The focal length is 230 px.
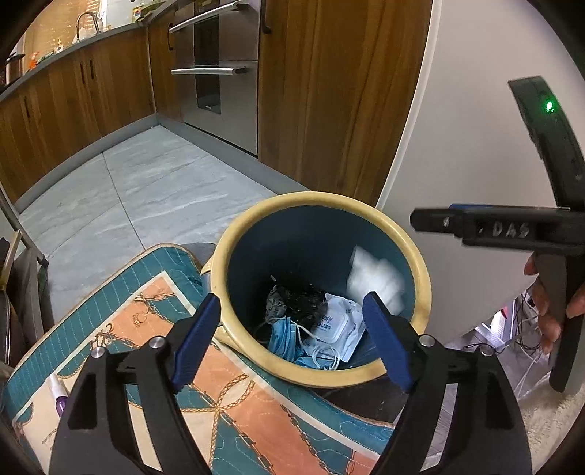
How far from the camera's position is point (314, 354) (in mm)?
345

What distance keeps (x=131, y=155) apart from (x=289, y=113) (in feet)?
3.16

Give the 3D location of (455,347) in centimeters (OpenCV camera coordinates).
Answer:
(42.6, 27.6, 41.1)

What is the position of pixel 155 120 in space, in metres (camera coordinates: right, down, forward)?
(-0.905, -0.813, 1.166)

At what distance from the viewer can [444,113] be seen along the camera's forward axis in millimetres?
194

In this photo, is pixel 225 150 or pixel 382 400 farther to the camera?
pixel 225 150

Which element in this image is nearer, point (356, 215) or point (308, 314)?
point (356, 215)

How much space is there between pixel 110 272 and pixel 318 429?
641mm

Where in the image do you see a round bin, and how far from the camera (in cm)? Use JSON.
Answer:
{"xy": [369, 216], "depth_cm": 31.0}

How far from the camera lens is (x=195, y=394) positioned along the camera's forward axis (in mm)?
166

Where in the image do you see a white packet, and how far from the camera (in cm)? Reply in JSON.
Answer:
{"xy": [335, 323], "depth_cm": 37.6}

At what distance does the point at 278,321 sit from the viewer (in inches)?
14.48

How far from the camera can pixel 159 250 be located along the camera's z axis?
27.5 centimetres

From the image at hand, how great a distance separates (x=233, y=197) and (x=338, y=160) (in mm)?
379

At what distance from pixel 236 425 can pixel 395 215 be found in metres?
0.36

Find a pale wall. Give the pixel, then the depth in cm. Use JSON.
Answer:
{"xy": [457, 146], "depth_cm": 20.6}

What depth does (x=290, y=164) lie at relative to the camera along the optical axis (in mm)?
598

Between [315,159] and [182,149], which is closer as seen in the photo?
[315,159]

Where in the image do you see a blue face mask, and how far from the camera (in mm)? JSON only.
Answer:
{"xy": [283, 338], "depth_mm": 351}

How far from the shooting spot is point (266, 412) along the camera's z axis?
0.16 meters

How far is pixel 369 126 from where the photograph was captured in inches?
15.07
